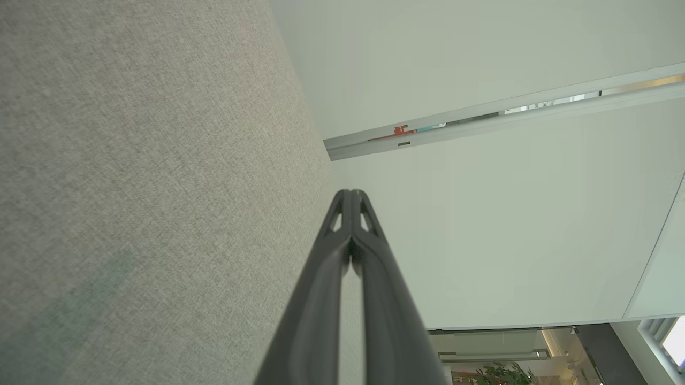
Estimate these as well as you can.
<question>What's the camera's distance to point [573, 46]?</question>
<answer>22.2 inches</answer>
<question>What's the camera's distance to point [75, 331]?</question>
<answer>4.2 inches</answer>
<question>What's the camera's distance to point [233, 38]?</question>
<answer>9.5 inches</answer>
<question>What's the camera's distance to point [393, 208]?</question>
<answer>34.6 inches</answer>
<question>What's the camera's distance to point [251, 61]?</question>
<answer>10.3 inches</answer>
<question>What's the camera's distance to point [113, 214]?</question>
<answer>5.0 inches</answer>
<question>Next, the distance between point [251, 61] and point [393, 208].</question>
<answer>27.6 inches</answer>
